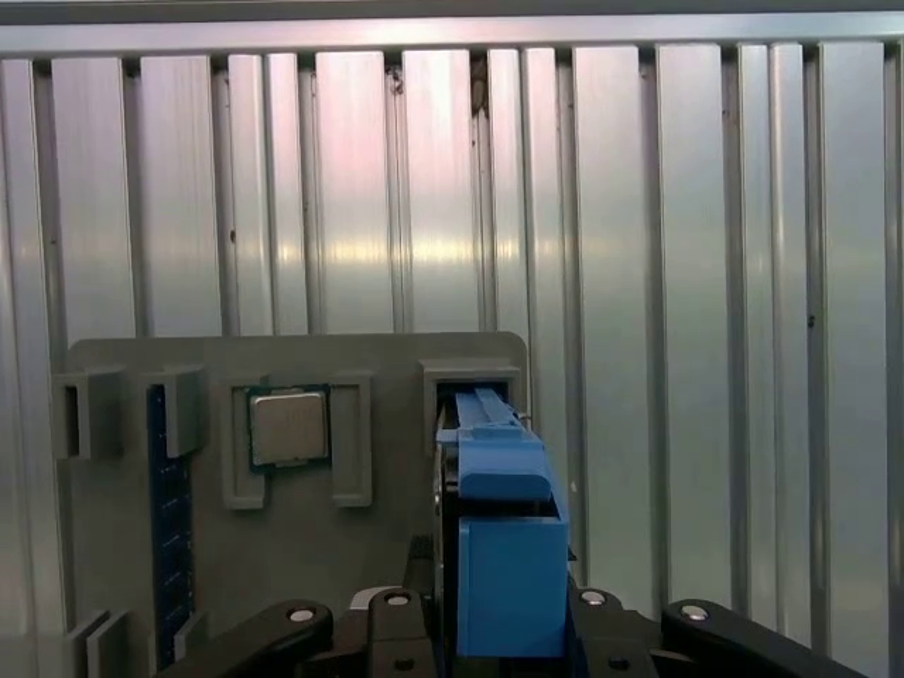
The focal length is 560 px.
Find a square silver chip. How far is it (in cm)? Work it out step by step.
Location: (287, 415)
Opposite edges: (287, 389), (289, 465)
Apparent size = √((289 - 287)² + (465 - 389)²) = 76 px
Physical size ≈ 3.4 cm
Depth = focal length · physical size / apparent size = 560 · 3.4 / 76 = 25.1 cm
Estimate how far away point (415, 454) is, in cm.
25.4
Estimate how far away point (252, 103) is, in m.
0.26
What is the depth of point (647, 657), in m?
0.09
